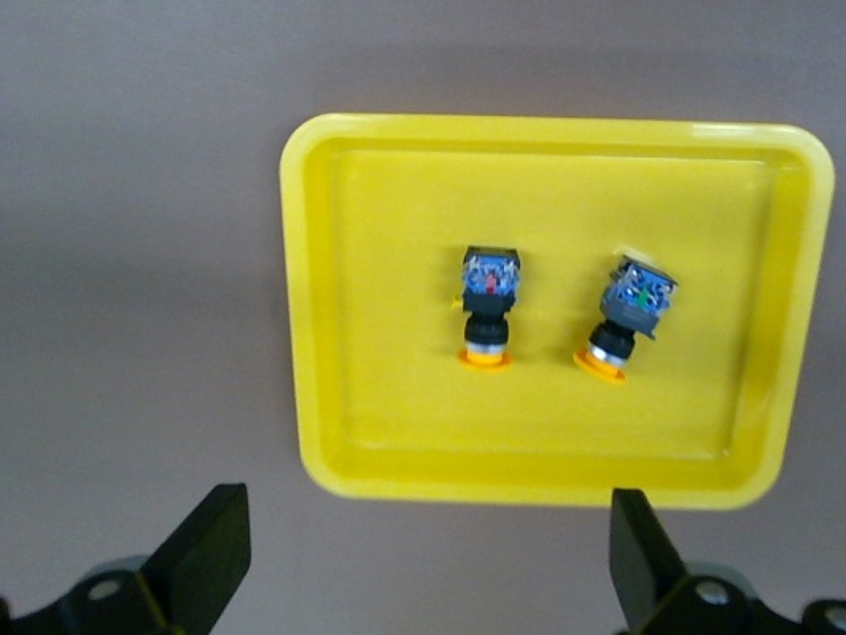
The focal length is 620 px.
The gripper's remaining advance to be level with the tray at <331, 371> is 27 centimetres.
In this image, the tray at <331, 371> sits on the gripper's left.
